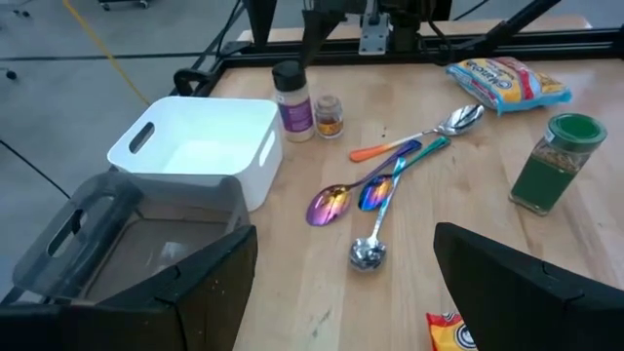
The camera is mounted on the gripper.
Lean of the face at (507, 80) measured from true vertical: 87°
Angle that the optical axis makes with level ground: 47°
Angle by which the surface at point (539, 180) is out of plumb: 0°
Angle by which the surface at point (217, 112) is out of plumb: 1°
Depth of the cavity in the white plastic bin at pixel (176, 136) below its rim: 0.08 meters
